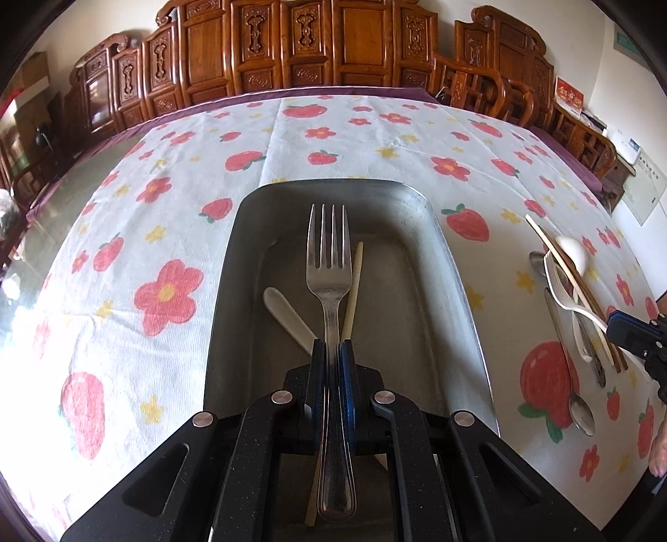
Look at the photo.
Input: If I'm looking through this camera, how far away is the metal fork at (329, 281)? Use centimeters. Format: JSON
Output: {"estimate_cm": 15.5}
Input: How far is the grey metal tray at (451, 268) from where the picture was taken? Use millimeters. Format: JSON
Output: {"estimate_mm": 127}
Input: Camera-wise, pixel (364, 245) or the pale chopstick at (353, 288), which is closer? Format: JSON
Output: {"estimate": "pale chopstick at (353, 288)"}
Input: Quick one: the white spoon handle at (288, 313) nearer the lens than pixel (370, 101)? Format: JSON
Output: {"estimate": true}
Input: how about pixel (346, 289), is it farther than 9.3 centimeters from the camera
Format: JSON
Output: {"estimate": true}
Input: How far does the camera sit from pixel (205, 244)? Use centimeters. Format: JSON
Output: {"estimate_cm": 20.5}
